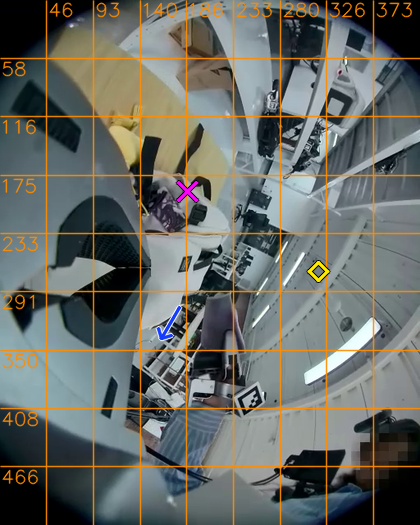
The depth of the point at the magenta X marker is 0.21 m.
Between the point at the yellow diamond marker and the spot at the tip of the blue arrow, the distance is 4.69 m.
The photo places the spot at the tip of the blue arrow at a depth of 3.11 m.
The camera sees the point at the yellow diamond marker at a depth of 2.71 m.
